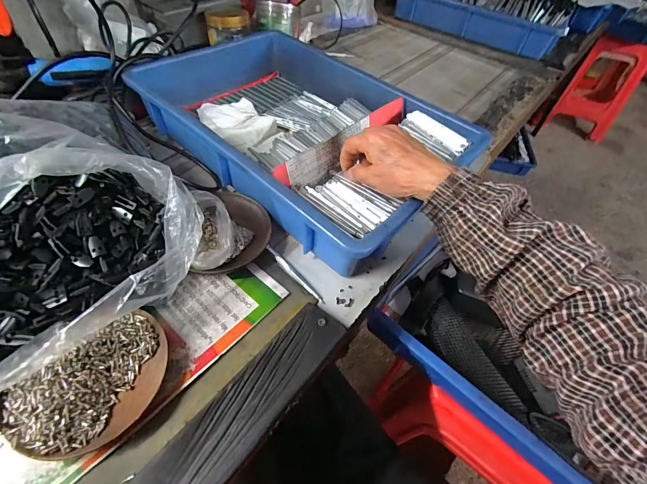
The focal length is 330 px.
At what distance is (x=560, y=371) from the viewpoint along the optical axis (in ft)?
0.794

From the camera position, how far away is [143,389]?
26.4 centimetres

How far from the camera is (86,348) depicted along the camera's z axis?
26.1 centimetres

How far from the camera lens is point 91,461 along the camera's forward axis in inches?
9.28

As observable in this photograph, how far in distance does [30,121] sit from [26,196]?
0.075m

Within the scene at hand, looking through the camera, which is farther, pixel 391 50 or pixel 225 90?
pixel 391 50

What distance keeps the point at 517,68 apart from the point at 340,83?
531 mm

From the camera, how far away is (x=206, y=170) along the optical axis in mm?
447

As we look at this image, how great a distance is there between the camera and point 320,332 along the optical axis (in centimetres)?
30.8

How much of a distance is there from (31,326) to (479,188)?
0.398 m

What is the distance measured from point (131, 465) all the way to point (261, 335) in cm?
13.1

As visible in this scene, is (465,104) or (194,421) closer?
(194,421)

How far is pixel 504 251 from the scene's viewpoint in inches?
10.22

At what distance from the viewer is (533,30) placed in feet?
2.573

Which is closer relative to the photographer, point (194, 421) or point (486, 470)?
point (194, 421)

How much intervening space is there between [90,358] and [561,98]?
2260 millimetres

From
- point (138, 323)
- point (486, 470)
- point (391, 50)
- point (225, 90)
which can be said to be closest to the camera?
point (138, 323)

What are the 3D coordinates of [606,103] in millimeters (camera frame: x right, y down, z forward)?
(1612, -789, 1868)

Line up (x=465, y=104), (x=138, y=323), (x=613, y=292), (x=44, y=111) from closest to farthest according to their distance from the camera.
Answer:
(x=613, y=292) → (x=138, y=323) → (x=44, y=111) → (x=465, y=104)

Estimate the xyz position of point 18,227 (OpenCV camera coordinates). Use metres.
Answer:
(-0.292, -0.014, 0.314)

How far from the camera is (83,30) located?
50.6cm

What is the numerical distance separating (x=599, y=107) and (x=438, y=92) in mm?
1932

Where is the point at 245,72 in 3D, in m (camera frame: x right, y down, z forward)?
(-0.140, -0.305, 0.589)
